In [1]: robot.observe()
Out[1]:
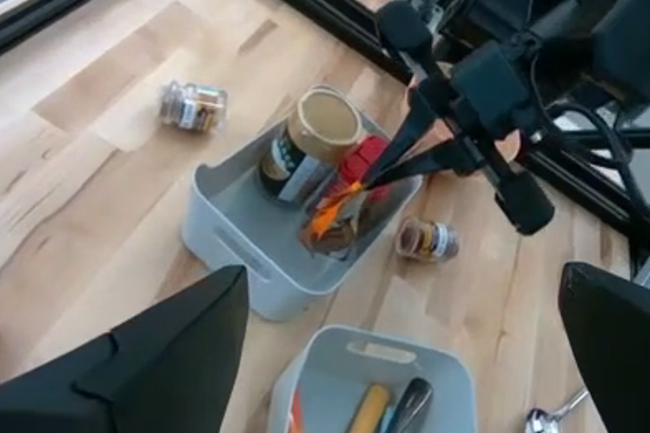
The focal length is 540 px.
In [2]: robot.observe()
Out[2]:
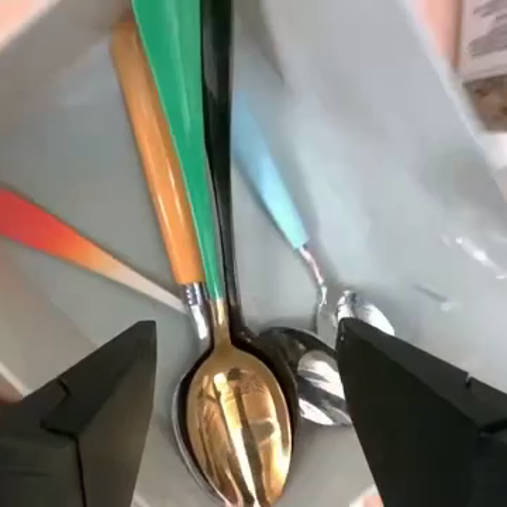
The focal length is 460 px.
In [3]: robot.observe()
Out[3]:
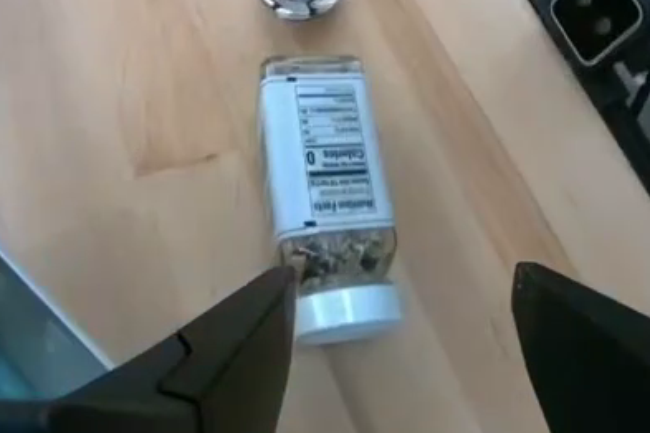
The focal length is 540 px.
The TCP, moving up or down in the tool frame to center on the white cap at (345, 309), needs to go 4.0 centimeters down.
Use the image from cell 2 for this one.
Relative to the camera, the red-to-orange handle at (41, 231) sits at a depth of 17.2 centimeters.
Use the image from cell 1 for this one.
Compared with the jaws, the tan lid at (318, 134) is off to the left.
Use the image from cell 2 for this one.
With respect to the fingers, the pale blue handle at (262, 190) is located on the right.
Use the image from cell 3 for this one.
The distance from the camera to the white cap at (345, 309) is 17.4 centimeters.
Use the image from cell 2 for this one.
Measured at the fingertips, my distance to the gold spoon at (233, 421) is 7.7 centimeters.
